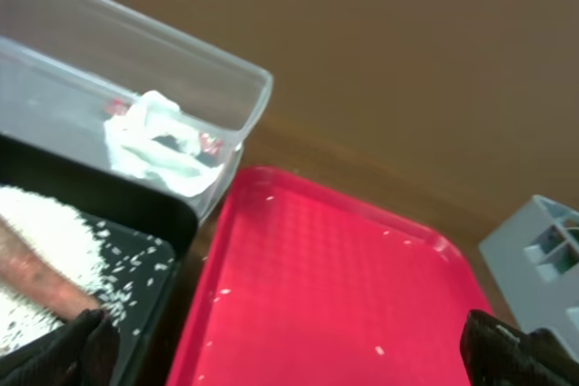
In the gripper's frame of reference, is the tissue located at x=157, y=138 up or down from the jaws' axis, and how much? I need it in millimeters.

Down: 30 millimeters

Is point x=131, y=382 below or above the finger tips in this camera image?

Below

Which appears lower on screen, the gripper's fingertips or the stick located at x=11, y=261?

The gripper's fingertips

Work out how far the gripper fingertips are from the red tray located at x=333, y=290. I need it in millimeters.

About 247 millimeters

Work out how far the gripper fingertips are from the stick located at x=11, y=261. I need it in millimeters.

About 200 millimeters

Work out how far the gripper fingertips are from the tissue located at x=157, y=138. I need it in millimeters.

About 309 millimeters

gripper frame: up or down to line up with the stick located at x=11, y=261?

Down

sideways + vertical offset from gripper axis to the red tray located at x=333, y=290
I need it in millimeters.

Right: 42 millimeters, down: 149 millimeters

